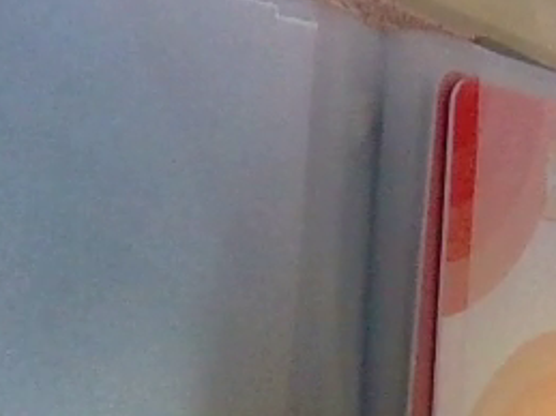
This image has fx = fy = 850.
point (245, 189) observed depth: 10 cm
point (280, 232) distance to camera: 10 cm
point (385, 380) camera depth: 11 cm
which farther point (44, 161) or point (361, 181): point (361, 181)
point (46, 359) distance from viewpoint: 9 cm
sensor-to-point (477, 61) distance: 11 cm
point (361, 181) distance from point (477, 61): 2 cm
